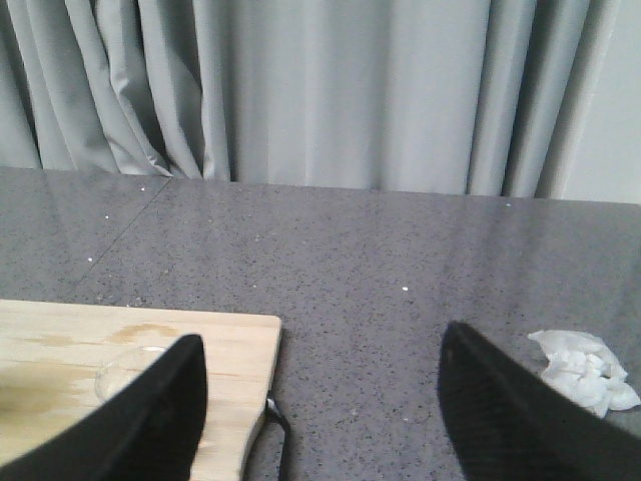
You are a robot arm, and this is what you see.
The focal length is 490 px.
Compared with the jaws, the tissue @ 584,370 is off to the right.
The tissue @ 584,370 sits 380 mm from the camera.
